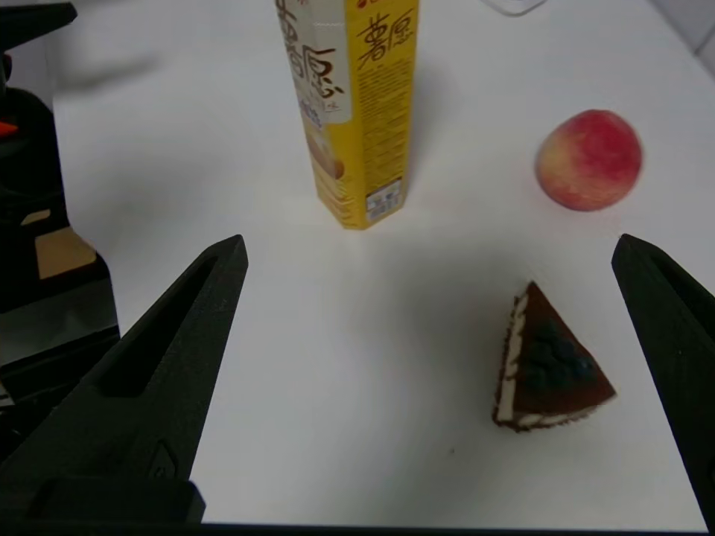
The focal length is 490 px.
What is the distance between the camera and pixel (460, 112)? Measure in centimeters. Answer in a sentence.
From the lens, pixel (460, 112) is about 46.5 cm away.

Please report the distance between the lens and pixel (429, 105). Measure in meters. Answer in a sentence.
Relative to the camera, pixel (429, 105) sits at a depth of 0.467 m.

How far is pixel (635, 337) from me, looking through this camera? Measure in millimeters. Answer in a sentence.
In camera coordinates, pixel (635, 337) has a depth of 370 mm.

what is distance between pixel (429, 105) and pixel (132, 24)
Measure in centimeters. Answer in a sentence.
The straight-line distance between pixel (429, 105) and pixel (132, 24) is 31.1 cm.

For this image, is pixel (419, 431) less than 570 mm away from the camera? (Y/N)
Y

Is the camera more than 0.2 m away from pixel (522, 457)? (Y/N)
Y

